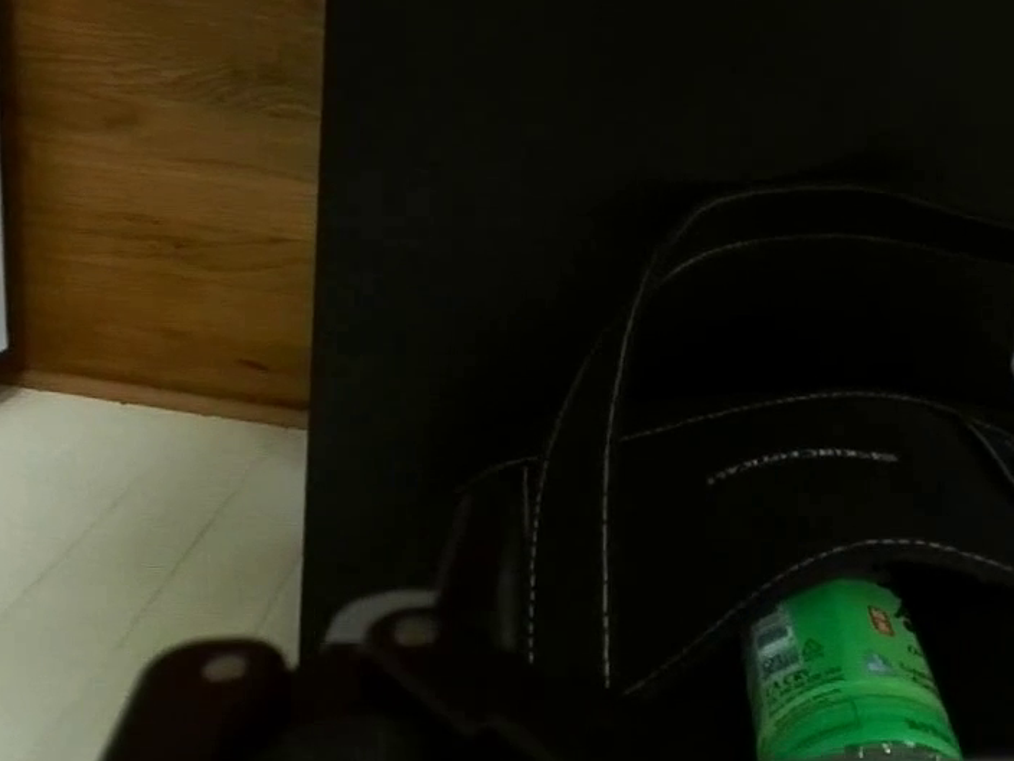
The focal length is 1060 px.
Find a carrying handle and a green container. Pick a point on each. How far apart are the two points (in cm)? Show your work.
Carrying handle: pixel (864, 212), depth ≈ 52.4 cm
Green container: pixel (843, 672), depth ≈ 35.7 cm
Offset across the image ≈ 19.4 cm
Depth offset = 52.4 - 35.7 = 16.7 cm
Straight-line distance = √(offset across the image² + depth offset²) = √(19.4² + 16.7²) = 25.6 cm
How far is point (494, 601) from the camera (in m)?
0.128
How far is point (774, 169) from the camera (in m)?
0.547
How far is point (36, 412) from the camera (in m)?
1.033
